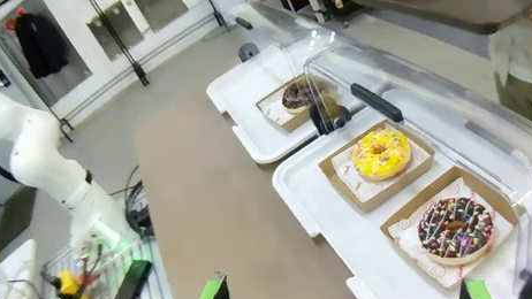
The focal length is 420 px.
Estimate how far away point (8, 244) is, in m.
2.722
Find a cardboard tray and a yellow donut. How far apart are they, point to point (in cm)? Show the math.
Cardboard tray: pixel (408, 177), depth: about 60.0 cm
Yellow donut: pixel (382, 154), depth: about 63.4 cm
Difference across the image: about 4.8 cm
Depth difference = 63.4 - 60.0 = 3.4 cm
Total distance = sqrt(difference across the image^2 + depth difference^2) = sqrt(4.8^2 + 3.4^2) = 5.9 cm
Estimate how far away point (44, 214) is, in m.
2.781
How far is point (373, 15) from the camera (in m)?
3.103
